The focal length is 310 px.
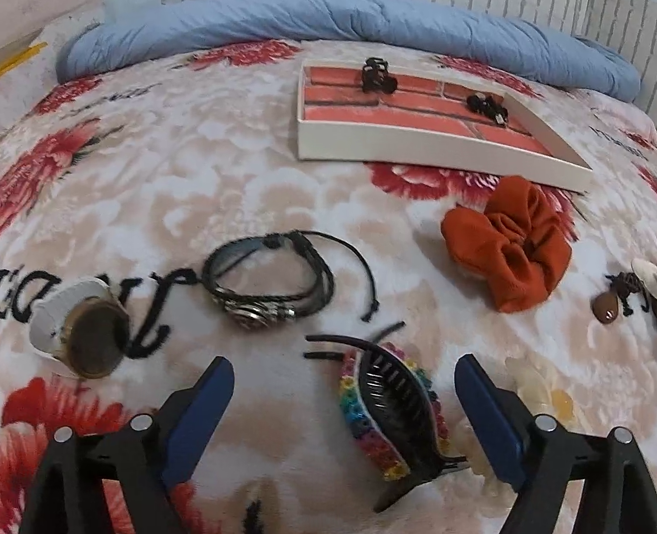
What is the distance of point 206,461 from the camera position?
0.106 m

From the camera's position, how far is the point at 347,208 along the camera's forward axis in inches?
8.38

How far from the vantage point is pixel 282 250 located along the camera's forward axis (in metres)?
0.185

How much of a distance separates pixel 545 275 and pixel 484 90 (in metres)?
0.398

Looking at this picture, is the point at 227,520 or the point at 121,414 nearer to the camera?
the point at 227,520

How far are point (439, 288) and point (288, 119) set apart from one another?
23.7 centimetres

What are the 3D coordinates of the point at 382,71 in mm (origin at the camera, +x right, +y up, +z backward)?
(68, 259, -347)

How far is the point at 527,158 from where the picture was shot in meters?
0.238

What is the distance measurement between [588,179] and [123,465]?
42.9 cm

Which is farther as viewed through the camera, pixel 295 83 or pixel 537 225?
pixel 295 83

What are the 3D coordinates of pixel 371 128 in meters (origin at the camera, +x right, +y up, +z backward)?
(0.032, 0.108, -0.223)

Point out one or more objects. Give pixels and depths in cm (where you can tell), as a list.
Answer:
- white tray (422,151): 24.1 cm
- black cord bracelet (268,279)
- rainbow-beaded black hair clip (393,409): 11.0 cm
- watch (88,335): 11.5 cm
- orange scrunchie (517,249): 14.4 cm

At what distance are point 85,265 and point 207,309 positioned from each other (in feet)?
0.366

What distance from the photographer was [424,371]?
0.126 meters

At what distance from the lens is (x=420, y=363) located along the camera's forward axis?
14.2 cm

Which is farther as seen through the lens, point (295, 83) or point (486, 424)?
point (295, 83)

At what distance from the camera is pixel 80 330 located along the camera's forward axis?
111mm

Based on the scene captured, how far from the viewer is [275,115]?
0.305m
